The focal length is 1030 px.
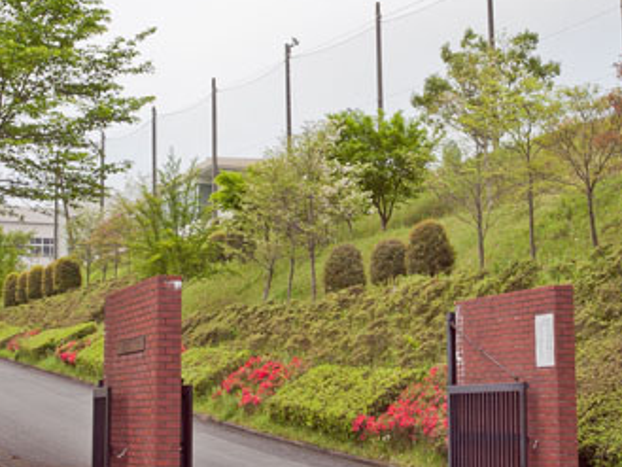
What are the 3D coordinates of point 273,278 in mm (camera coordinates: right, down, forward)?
(-1014, 1225, 27859)

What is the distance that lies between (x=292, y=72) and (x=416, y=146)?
7453 mm

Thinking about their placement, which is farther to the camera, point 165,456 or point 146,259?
point 146,259

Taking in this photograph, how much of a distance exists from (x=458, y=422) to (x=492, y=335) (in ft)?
3.46

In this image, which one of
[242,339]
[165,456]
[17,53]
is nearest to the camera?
[165,456]

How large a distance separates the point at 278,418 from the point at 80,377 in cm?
959

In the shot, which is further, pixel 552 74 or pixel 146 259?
pixel 552 74

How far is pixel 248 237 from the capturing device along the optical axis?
2569cm

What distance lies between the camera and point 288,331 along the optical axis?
848 inches

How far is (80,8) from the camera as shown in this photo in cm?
1359

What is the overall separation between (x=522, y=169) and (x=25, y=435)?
31.1 feet

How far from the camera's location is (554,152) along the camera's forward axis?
17.7 metres

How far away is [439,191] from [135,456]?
13029 millimetres

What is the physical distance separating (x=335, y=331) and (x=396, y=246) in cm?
279

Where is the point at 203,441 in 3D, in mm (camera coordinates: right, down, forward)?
(-1642, 3181, 15837)

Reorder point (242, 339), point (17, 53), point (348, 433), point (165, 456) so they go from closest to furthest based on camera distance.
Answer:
point (165, 456) → point (17, 53) → point (348, 433) → point (242, 339)

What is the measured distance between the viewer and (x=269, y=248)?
24976mm

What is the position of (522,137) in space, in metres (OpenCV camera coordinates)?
(3.85, -1.75, 18.51)

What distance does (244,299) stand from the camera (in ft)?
90.8

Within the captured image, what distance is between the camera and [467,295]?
17.4 meters

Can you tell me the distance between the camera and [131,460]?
374 inches

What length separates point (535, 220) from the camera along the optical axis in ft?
69.7

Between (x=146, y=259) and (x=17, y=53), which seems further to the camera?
(x=146, y=259)
